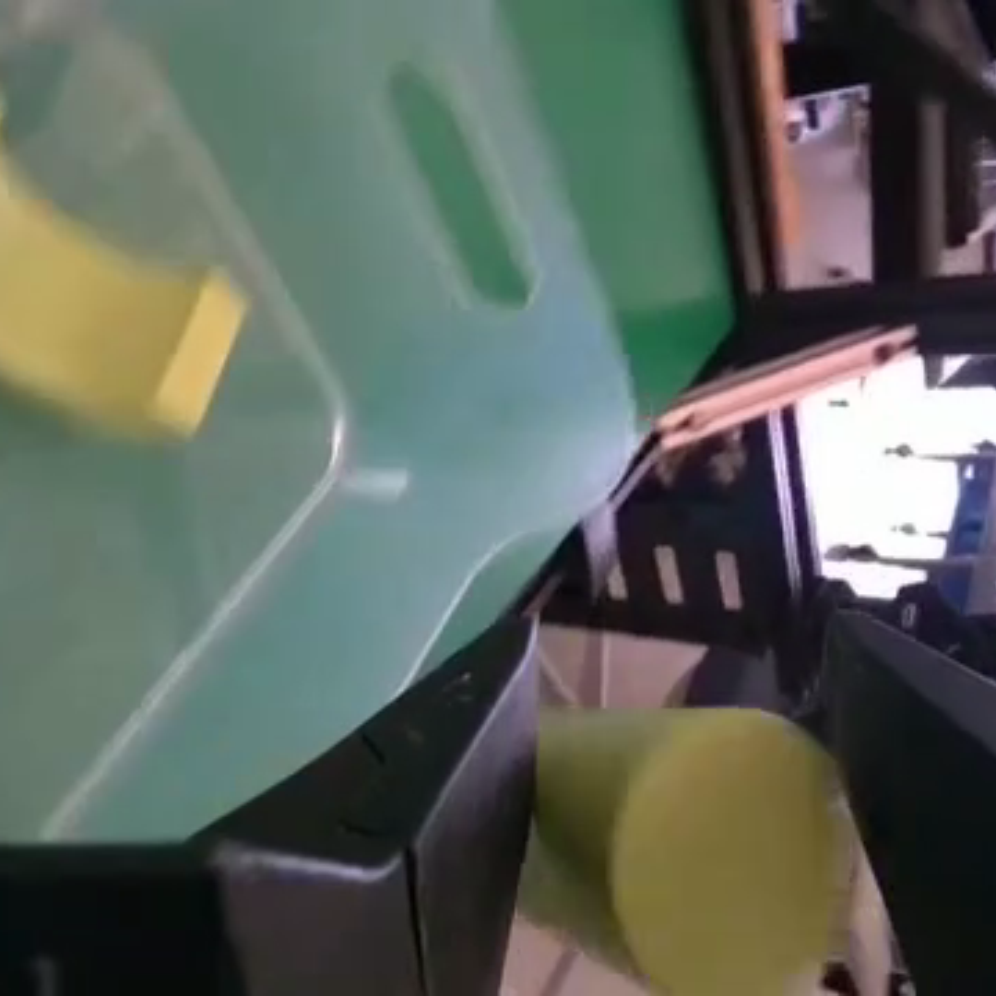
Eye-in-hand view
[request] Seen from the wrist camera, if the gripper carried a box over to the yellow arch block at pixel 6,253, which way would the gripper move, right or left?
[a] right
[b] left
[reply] b
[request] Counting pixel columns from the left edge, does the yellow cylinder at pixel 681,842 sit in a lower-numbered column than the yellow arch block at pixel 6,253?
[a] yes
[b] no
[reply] b
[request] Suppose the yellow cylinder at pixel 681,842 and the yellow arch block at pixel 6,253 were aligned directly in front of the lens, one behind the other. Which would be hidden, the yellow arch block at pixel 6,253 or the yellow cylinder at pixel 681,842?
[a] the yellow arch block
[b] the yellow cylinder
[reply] a
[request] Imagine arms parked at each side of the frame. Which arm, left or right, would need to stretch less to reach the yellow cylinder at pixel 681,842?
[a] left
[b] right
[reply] b
